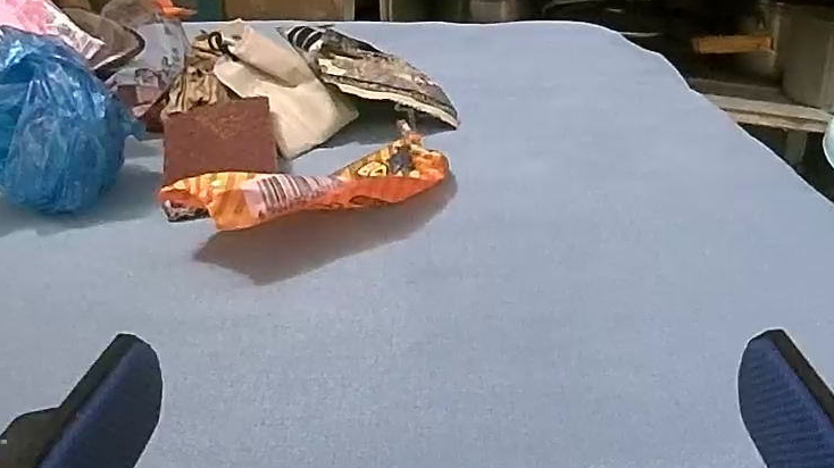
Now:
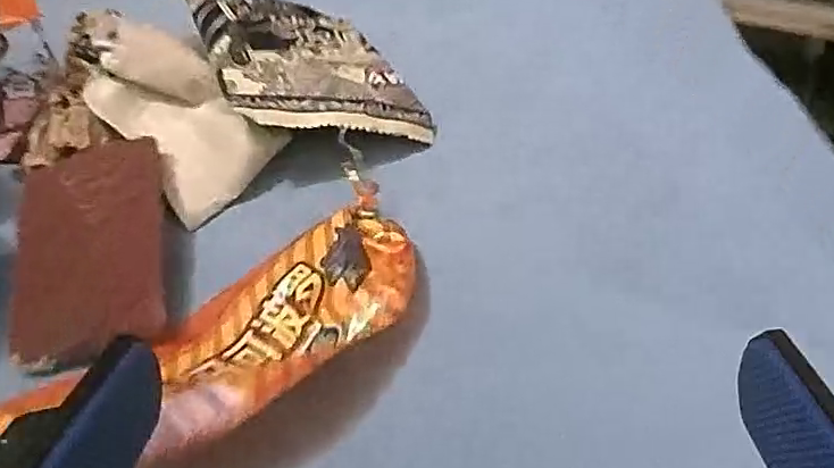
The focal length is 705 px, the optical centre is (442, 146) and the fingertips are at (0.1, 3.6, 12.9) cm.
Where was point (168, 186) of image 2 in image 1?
[275, 130]
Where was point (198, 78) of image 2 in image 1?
[297, 67]
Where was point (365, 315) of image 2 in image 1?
[416, 180]
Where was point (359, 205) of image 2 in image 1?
[410, 141]
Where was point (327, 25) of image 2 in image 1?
[381, 55]
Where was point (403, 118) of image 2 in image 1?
[438, 107]
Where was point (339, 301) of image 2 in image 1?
[398, 180]
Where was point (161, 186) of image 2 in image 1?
[271, 128]
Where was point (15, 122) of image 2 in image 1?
[145, 99]
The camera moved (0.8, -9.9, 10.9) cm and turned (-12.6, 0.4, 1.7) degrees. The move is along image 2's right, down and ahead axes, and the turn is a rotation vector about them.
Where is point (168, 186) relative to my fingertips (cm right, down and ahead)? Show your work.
Match in image 1: (275, 130)
Lens distortion: small
Without the rotation = (275, 130) rotated by (12.6, -0.4, -1.7) degrees = (262, -23)
Parallax in y = -23 - 186 = -209 px
Pixels from centre = -23 - 146 = -169 px
Depth = (focal length * move down - pixels from centre * move ahead) / parallax = (705 * (-9.9) - (-169) * 10.9) / (-209) = (-6979.5 - (-1842.1)) / (-209) = -5137.4 / (-209) = 24.6 cm
Right of the camera ~ -10.1 cm
Down from the camera ~ 1.5 cm
Offset = (right, down, depth) - fingertips = (-10.1, 1.5, 24.6) - (0.1, 3.6, 12.9) = (-10.2, -2.1, 11.7) cm
If I closed now, would that point be between the fingertips? no
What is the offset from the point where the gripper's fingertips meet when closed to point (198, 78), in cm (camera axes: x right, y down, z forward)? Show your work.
Match in image 1: (297, 67)
Lens distortion: small
Without the rotation = (297, 67) rotated by (12.6, -0.4, -1.7) degrees = (280, -92)
Parallax in y = -92 - 78 = -170 px
Pixels from centre = -92 - 146 = -238 px
Depth = (focal length * move down - pixels from centre * move ahead) / parallax = (705 * (-9.9) - (-238) * 10.9) / (-170) = (-6979.5 - (-2594.2)) / (-170) = -4385.3 / (-170) = 25.8 cm
Right of the camera ~ -9.4 cm
Down from the camera ~ -2.6 cm
Offset = (right, down, depth) - fingertips = (-9.4, -2.6, 25.8) - (0.1, 3.6, 12.9) = (-9.5, -6.2, 12.9) cm
If I closed now, would that point be between the fingertips? no
